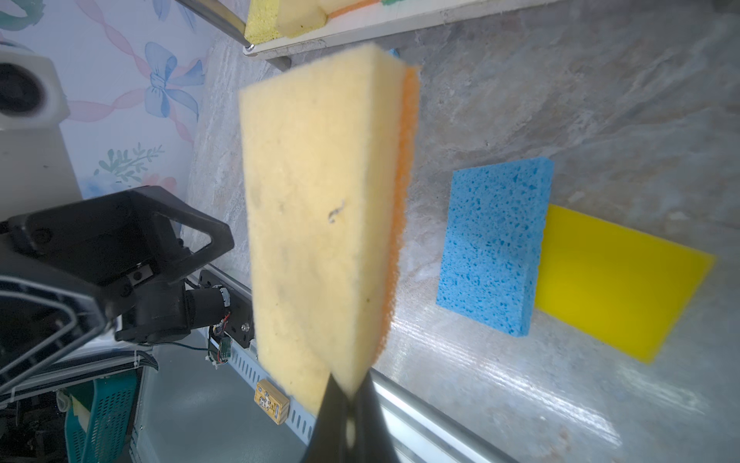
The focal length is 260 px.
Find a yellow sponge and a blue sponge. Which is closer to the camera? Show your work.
Yellow sponge: at (330, 118), depth ≈ 6.8 cm
Blue sponge: at (499, 196), depth ≈ 20.5 cm
Depths: 6.8 < 20.5
Answer: yellow sponge
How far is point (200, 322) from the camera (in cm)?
43.2
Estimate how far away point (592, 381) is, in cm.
19.1
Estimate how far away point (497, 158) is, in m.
0.24
